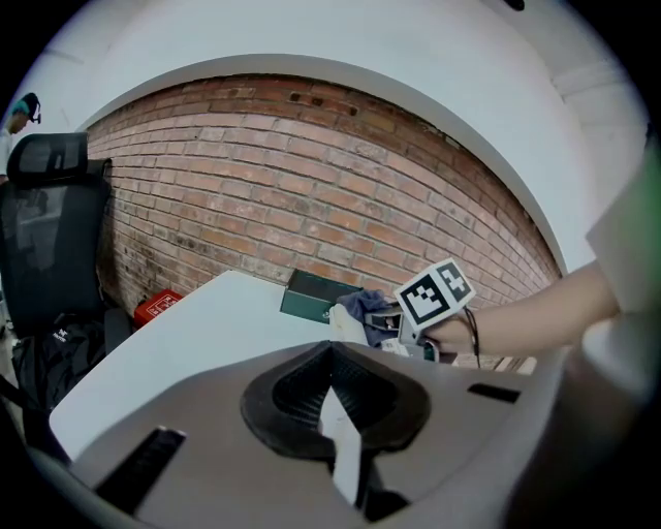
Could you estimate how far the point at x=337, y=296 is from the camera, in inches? Approximately 17.5 inches
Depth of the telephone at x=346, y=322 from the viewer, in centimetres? Approximately 30.8 centimetres
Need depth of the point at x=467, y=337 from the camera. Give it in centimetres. Approximately 15.5 centimetres
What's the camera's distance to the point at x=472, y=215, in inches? Approximately 18.8 inches
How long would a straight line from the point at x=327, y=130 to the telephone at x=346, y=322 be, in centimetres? Approximately 54.5 centimetres
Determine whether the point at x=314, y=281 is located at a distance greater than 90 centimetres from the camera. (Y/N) N
